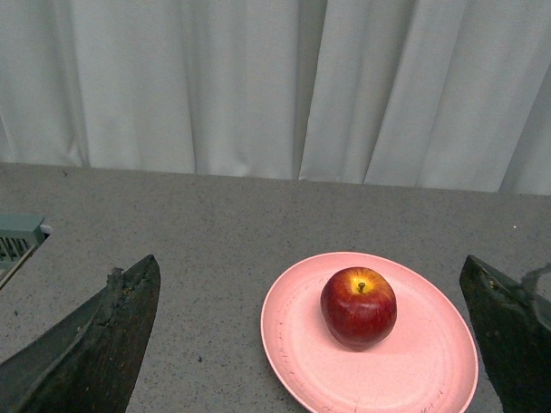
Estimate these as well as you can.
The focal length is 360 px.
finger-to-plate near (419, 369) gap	343mm.
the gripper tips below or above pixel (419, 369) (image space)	Above.
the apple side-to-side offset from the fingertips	Right: 75mm.
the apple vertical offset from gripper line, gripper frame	Down: 199mm.
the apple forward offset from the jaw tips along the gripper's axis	174mm.
